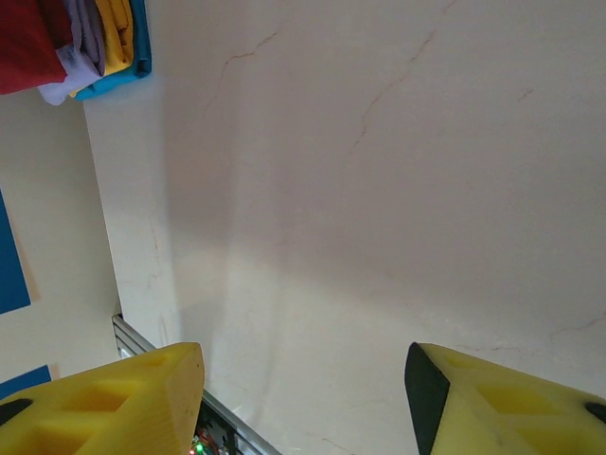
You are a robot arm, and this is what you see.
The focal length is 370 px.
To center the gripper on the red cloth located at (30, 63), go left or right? Left.
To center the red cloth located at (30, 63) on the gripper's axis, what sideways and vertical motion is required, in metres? 0.268 metres to the left and 0.053 metres up.
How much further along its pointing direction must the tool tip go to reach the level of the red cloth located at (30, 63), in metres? 0.321 metres.
